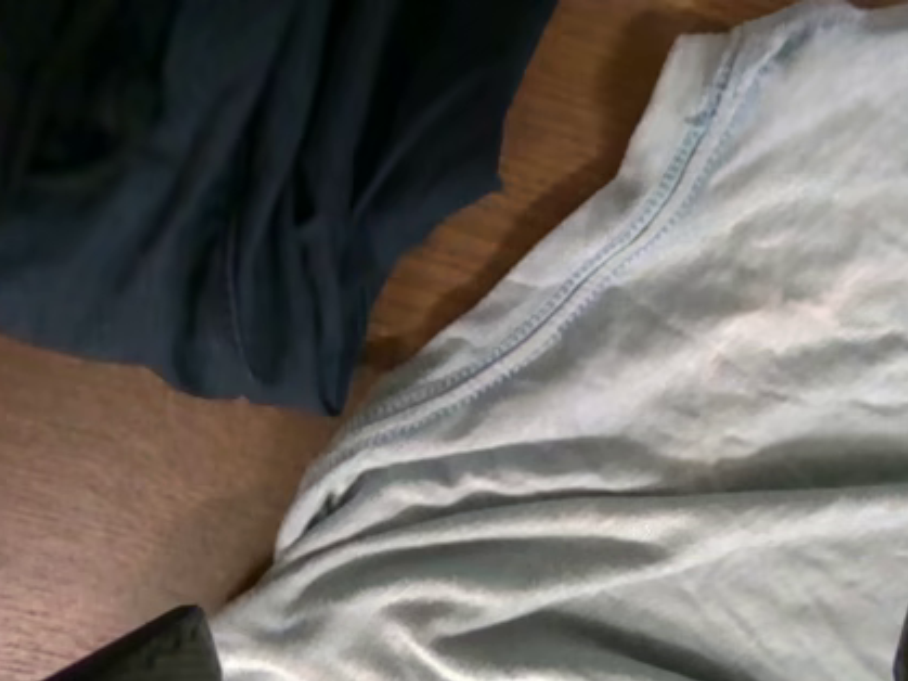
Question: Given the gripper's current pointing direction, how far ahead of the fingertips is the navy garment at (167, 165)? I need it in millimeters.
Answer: approx. 79 millimeters

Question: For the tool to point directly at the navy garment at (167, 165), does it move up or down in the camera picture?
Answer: up

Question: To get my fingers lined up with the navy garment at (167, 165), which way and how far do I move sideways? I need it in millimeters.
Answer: 81 millimeters left

